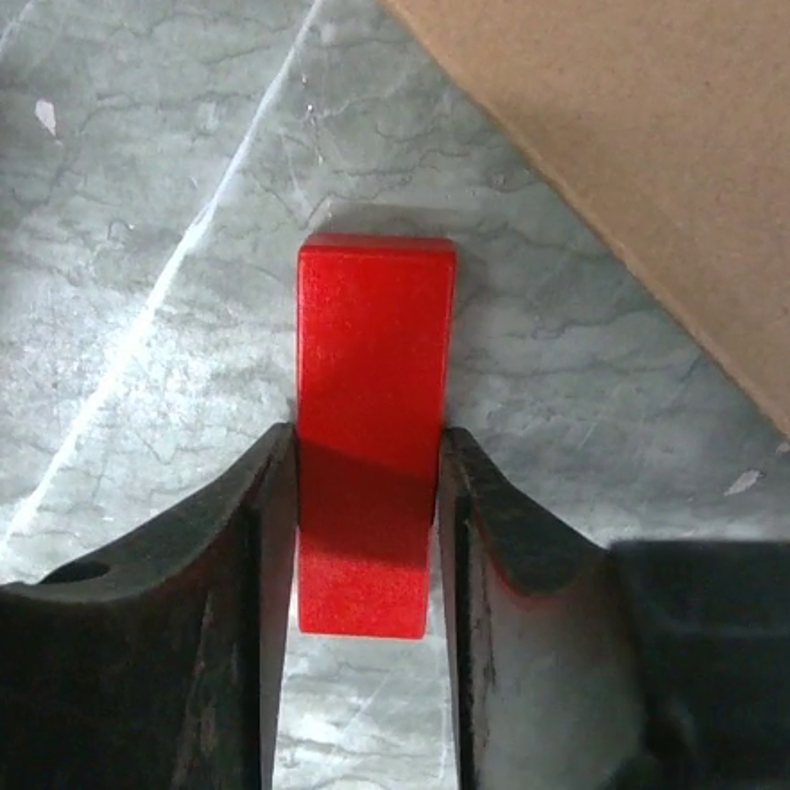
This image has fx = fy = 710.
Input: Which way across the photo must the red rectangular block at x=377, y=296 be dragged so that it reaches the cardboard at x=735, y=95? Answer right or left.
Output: right
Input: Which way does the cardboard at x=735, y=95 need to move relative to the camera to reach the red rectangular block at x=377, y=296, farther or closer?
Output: farther
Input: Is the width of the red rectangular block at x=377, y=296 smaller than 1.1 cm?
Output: no
